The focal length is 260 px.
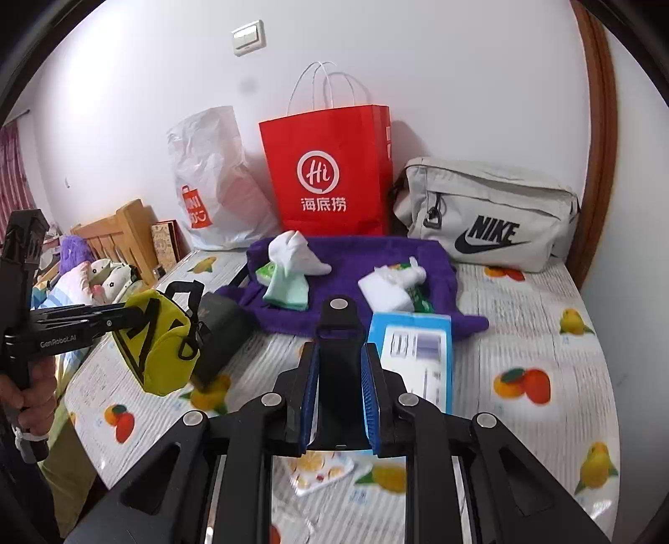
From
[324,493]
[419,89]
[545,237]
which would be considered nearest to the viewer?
[324,493]

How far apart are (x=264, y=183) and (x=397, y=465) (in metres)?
0.657

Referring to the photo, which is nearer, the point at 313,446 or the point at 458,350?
the point at 313,446

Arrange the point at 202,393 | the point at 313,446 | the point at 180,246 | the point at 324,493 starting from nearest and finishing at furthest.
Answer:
the point at 313,446 → the point at 324,493 → the point at 202,393 → the point at 180,246

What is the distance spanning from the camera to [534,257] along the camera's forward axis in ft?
1.214

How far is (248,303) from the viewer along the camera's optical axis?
40.4cm

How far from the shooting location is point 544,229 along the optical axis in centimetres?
34.0

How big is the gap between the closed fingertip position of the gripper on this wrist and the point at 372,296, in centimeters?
21.9

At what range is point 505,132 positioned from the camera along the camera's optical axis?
38.0cm

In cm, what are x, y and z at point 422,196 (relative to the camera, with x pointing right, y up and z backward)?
(14.9, 15.8, -42.9)

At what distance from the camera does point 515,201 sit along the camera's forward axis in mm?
351

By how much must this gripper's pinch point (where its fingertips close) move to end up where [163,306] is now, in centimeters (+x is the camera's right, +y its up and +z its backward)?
(-15.6, 1.7, -5.9)

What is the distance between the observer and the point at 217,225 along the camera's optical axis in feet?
1.638

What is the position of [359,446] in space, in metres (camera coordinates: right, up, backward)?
(0.008, -0.070, -0.096)

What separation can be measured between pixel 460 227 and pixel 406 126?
0.245 m

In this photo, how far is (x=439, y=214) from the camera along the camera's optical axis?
40.9 centimetres

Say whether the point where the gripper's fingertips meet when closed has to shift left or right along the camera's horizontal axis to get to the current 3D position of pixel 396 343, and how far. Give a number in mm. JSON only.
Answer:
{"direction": "right", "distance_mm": 54}

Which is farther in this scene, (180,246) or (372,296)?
(180,246)

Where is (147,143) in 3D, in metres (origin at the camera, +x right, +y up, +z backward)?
(-0.690, 0.507, -0.626)

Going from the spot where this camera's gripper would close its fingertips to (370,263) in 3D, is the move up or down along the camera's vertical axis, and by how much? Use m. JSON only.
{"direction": "up", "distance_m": 0.073}

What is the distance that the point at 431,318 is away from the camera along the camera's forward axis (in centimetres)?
26.5

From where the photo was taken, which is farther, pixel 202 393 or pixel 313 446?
pixel 202 393

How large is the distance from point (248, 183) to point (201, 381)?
1.342 ft

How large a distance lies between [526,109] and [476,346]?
1.591 ft

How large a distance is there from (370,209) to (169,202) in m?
0.766

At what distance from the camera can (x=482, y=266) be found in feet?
1.396

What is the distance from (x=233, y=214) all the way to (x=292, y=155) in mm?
172
